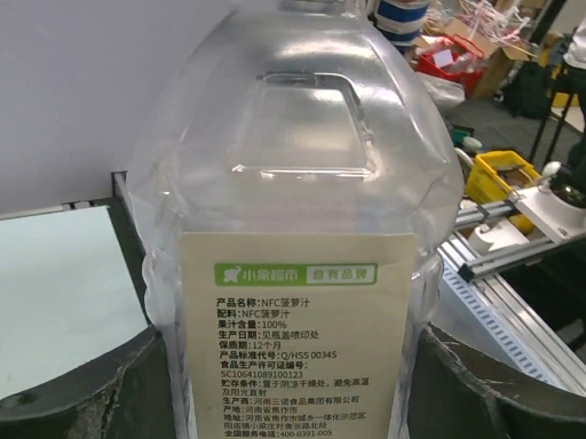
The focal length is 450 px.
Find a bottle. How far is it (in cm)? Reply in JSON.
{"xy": [295, 181], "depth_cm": 9.9}
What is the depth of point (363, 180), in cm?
10.2
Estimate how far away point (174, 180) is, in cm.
9.9
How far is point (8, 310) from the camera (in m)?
0.568
